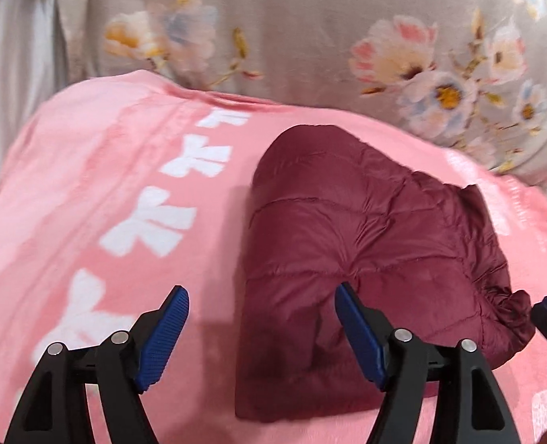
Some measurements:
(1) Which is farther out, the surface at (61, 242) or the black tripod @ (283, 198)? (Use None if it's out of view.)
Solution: None
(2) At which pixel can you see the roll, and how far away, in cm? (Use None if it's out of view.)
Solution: None
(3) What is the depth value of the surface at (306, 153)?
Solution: 23.0 centimetres.
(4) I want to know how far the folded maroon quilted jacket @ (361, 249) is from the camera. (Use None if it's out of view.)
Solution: 17.2 centimetres.
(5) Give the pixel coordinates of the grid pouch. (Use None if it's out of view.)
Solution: None
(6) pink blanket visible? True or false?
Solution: True.
